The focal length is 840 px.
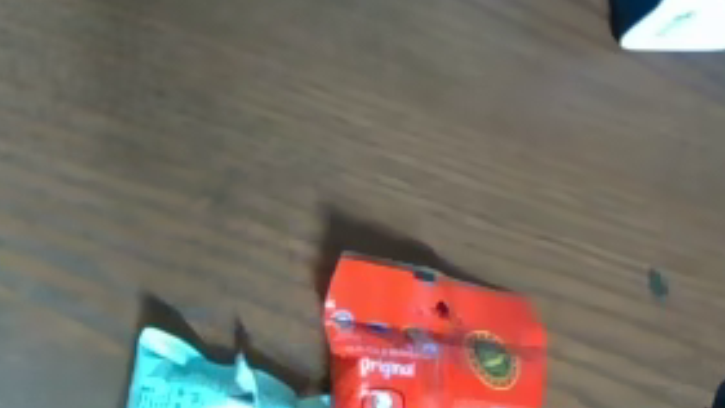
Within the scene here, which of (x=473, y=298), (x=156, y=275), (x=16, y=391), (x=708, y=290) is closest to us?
(x=16, y=391)

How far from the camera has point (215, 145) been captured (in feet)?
1.204

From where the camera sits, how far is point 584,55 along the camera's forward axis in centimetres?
44.3

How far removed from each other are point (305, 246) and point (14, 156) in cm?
12.9

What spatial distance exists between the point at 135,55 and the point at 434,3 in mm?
150

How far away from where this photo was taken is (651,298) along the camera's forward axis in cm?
43.9

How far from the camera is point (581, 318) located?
0.424m

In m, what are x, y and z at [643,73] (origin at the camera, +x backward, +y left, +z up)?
(-0.455, -0.152, 0.071)

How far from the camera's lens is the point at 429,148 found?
0.404 meters

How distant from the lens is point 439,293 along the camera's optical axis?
1.238 ft

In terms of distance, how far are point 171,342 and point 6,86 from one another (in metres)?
0.125

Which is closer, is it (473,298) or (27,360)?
(27,360)

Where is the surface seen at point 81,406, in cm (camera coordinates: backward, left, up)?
(-33.6, 11.2, -8.0)

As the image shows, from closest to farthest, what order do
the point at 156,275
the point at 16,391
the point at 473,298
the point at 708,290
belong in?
the point at 16,391 < the point at 156,275 < the point at 473,298 < the point at 708,290

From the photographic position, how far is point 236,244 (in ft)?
1.200

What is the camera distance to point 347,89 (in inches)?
15.44

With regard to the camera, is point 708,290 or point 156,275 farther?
point 708,290

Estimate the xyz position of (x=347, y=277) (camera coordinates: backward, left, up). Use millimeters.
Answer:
(-351, 7, -30)

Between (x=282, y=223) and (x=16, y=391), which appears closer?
(x=16, y=391)

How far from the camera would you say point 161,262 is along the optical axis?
0.353 m

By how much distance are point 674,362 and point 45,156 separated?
32.2cm

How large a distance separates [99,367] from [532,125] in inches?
9.27
